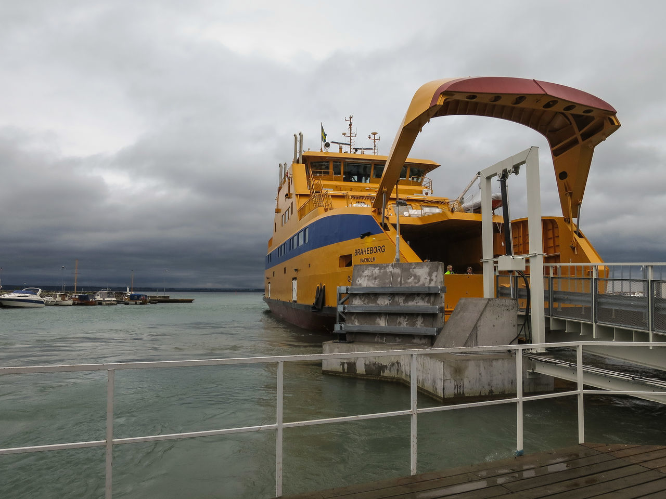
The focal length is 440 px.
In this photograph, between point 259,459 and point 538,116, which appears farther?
point 538,116

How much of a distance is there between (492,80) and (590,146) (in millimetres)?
3102

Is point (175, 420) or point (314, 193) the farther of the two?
point (314, 193)

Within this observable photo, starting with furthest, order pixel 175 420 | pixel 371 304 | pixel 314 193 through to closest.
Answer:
pixel 314 193 > pixel 371 304 > pixel 175 420

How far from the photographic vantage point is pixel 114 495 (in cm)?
466

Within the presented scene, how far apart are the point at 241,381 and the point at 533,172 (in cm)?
736

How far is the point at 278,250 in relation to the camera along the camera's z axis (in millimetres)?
26484

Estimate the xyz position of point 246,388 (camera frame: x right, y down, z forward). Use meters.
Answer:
(-1.81, 2.91, 9.30)

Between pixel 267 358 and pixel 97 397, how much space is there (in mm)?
7027

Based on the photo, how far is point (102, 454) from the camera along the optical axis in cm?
568

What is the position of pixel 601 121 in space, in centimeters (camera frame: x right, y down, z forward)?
(584, -279, 965)

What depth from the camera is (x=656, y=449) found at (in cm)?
418

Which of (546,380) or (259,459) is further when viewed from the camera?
(546,380)

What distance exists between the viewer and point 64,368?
2738mm

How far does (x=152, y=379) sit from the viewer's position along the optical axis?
394 inches

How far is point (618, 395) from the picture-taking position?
8.34 m

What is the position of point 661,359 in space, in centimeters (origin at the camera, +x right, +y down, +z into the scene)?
(449, 150, 605)

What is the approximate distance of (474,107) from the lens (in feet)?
33.0

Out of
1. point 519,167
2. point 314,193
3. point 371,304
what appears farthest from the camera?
point 314,193

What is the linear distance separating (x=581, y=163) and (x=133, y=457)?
35.4 ft

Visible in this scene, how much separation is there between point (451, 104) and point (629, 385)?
21.2 feet

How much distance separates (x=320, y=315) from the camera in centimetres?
1631

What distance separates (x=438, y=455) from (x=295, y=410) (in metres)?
2.79
